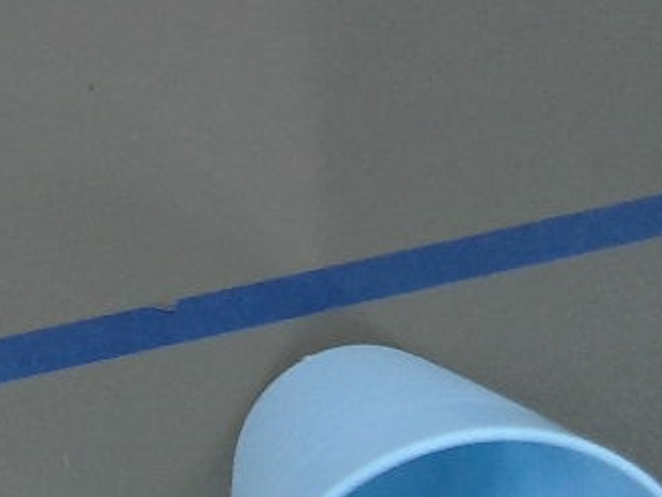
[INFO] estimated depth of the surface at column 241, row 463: 19.7cm.
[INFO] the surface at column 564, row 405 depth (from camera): 23.4cm.
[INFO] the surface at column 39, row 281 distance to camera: 20.2cm.
